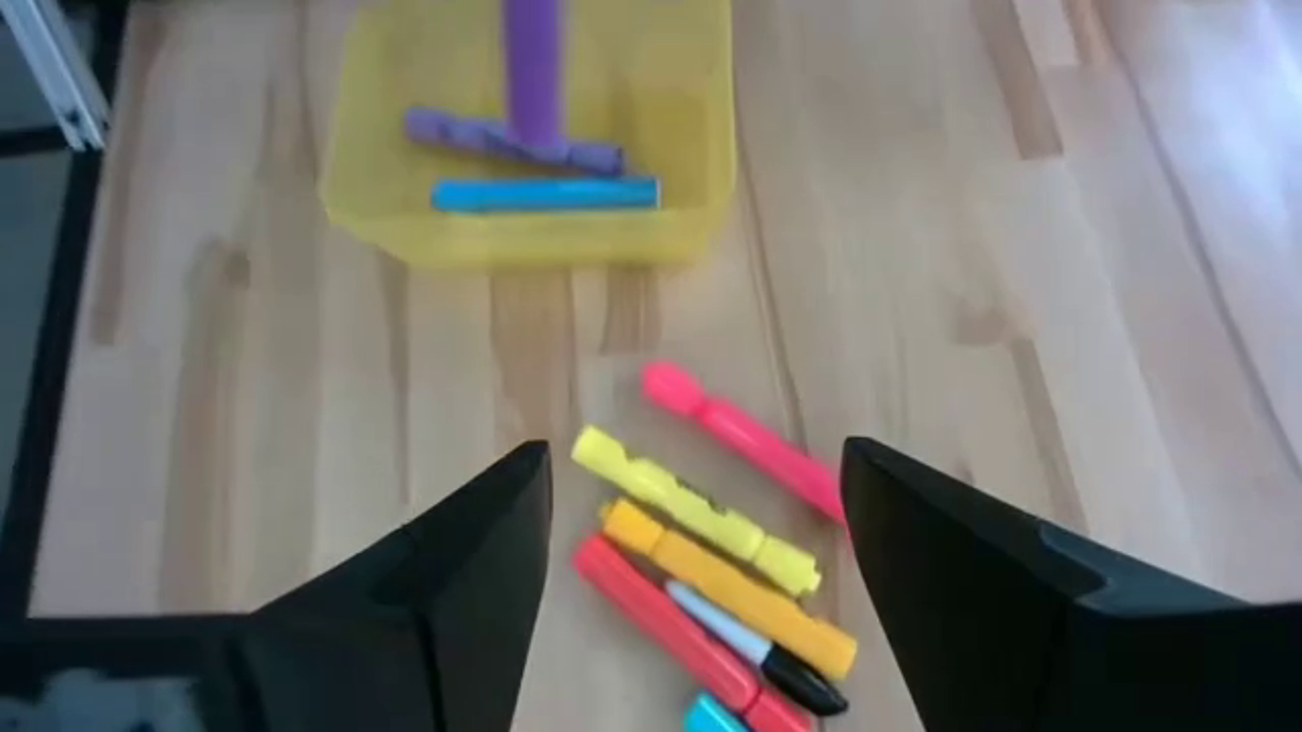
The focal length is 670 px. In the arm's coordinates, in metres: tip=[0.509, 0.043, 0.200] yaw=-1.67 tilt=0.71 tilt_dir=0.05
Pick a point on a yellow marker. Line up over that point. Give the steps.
Yellow marker: pixel (788, 566)
Spot straight below the gripper: (728, 550)
Offset right in the image ≈ 0.025 m
Offset up in the image ≈ -0.007 m
Image right, in the arm's axes = (cos(yaw), sin(yaw)) = (cos(-1.67), sin(-1.67)) = (-0.099, -0.995)
Image up, in the arm's axes = (-sin(yaw), cos(yaw)) = (0.995, -0.099)
Move = offset right × image right + offset up × image up = 0.025 × (-0.099, -0.995) + (-0.007) × (0.995, -0.099) = (-0.009, -0.024) m
Target = tip + move = (0.509, 0.043) + (-0.009, -0.024) = (0.500, 0.019) m
Distance to move = √((-0.009)² + (-0.024)²) = 0.026 m
Lined up before moving (within 0.02 m)? 0.026 ≥ 0.02, so no
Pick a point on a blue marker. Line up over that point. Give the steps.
Blue marker: pixel (536, 194)
Spot straight below the gripper: (728, 550)
Offset right in the image ≈ -0.091 m
Offset up in the image ≈ 0.173 m
Image right, in the arm's axes = (cos(yaw), sin(yaw)) = (cos(-1.67), sin(-1.67)) = (-0.099, -0.995)
Image up, in the arm's axes = (-sin(yaw), cos(yaw)) = (0.995, -0.099)
Move = offset right × image right + offset up × image up = -0.091 × (-0.099, -0.995) + 0.173 × (0.995, -0.099) = (0.181, 0.073) m
Target = tip + move = (0.509, 0.043) + (0.181, 0.073) = (0.690, 0.116) m
Distance to move = √(0.181² + 0.073²) = 0.195 m
Lined up before moving (within 0.02 m)? 0.195 ≥ 0.02, so no
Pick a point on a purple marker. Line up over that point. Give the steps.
Purple marker: pixel (436, 129)
Spot straight below the gripper: (728, 550)
Offset right in the image ≈ -0.148 m
Offset up in the image ≈ 0.219 m
Image right, in the arm's axes = (cos(yaw), sin(yaw)) = (cos(-1.67), sin(-1.67)) = (-0.099, -0.995)
Image up, in the arm's axes = (-sin(yaw), cos(yaw)) = (0.995, -0.099)
Move = offset right × image right + offset up × image up = -0.148 × (-0.099, -0.995) + 0.219 × (0.995, -0.099) = (0.233, 0.126) m
Target = tip + move = (0.509, 0.043) + (0.233, 0.126) = (0.742, 0.169) m
Distance to move = √(0.233² + 0.126²) = 0.265 m
Lined up before moving (within 0.02 m)? 0.265 ≥ 0.02, so no
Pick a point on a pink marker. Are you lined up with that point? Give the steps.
Pink marker: pixel (672, 387)
Spot straight below the gripper: (728, 550)
Offset right in the image ≈ -0.023 m
Offset up in the image ≈ 0.072 m
Image right, in the arm's axes = (cos(yaw), sin(yaw)) = (cos(-1.67), sin(-1.67)) = (-0.099, -0.995)
Image up, in the arm's axes = (-sin(yaw), cos(yaw)) = (0.995, -0.099)
Move = offset right × image right + offset up × image up = -0.023 × (-0.099, -0.995) + 0.072 × (0.995, -0.099) = (0.074, 0.016) m
Target = tip + move = (0.509, 0.043) + (0.074, 0.016) = (0.583, 0.059) m
Distance to move = √(0.074² + 0.016²) = 0.076 m
Lined up (within 0.02 m)? 0.076 ≥ 0.02, so no
